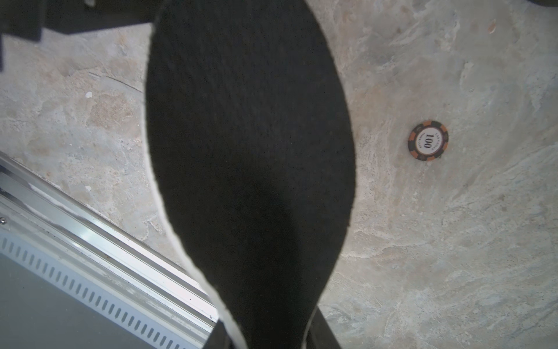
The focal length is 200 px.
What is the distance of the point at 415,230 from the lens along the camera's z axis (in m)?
0.238

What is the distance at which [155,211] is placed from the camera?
0.263 metres

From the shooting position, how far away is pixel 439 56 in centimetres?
20.5

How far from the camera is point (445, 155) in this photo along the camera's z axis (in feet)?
0.726

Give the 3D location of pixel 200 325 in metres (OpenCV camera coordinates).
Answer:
(-0.100, 0.188, 0.283)

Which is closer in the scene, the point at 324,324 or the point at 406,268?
the point at 324,324

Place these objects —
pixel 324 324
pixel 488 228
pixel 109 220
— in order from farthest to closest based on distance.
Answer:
pixel 109 220
pixel 488 228
pixel 324 324

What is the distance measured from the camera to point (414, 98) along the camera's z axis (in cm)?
21.4

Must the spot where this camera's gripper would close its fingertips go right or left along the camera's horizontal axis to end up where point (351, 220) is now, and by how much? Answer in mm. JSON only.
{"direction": "right", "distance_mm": 101}

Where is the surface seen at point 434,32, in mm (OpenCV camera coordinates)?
(170, -146, 202)

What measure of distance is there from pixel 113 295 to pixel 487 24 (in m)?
0.547

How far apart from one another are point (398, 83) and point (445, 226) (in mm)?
167

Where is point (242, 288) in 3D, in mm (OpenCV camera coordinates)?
(-8, 28, 56)

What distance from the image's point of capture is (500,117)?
0.691 ft

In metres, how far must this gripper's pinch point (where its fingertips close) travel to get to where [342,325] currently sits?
0.238

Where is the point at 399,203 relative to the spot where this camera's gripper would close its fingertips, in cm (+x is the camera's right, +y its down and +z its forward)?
(15.5, -3.0, 13.9)

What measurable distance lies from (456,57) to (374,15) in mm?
95

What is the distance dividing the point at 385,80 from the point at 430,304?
0.266m

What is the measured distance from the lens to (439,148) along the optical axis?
0.723ft

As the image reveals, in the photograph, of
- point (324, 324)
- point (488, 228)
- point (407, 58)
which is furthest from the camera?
point (488, 228)

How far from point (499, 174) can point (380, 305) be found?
0.654 feet

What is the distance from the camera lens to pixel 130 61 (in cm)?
23.2

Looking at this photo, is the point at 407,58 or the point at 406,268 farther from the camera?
the point at 406,268

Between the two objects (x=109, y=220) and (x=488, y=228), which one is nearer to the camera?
(x=488, y=228)

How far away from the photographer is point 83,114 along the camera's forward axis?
248 millimetres

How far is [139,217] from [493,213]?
0.438 m

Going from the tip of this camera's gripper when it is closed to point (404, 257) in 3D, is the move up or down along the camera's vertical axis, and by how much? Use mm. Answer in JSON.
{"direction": "down", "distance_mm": 34}
